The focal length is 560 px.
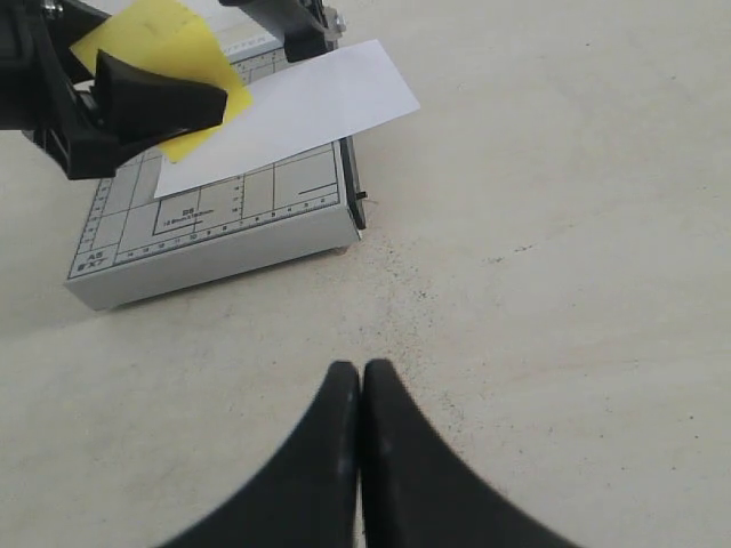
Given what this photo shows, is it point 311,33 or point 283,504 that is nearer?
point 283,504

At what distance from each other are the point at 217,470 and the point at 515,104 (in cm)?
29.4

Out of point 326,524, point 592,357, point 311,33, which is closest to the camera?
point 326,524

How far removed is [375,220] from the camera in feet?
1.16

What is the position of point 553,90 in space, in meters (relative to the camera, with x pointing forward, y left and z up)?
(0.385, -0.129, 0.109)

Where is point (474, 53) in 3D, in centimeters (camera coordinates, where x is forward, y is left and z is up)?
(44.2, -8.7, 15.4)

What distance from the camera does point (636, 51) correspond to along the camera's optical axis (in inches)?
15.20

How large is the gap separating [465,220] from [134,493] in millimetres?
226

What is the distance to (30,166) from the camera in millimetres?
530

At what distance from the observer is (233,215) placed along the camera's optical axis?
33.6 centimetres

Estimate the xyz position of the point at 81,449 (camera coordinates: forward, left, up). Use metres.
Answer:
(0.304, 0.151, -0.106)

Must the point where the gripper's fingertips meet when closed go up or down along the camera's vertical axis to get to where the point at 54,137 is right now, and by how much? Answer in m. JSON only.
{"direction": "up", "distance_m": 0.083}

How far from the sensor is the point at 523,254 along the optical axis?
0.30m

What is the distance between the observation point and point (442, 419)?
0.26 m

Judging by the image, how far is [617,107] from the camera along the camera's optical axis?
14.03 inches

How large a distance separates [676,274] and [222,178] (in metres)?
0.26

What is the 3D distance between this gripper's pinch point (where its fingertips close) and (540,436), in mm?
149

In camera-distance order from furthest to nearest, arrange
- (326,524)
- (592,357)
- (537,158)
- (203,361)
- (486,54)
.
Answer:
(486,54) > (537,158) > (203,361) > (592,357) > (326,524)

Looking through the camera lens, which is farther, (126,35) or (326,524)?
(126,35)

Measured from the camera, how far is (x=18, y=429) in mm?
325

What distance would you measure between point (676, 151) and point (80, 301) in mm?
383

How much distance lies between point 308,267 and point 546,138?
0.17m

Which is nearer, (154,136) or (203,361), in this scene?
(154,136)

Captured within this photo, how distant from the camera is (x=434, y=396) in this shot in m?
0.27

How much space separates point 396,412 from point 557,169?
0.28 metres

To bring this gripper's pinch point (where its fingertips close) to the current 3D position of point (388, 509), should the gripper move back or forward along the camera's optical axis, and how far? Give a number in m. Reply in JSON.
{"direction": "back", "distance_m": 0.052}

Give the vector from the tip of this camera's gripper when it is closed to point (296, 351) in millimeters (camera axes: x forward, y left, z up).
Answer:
(185, 36, -23)
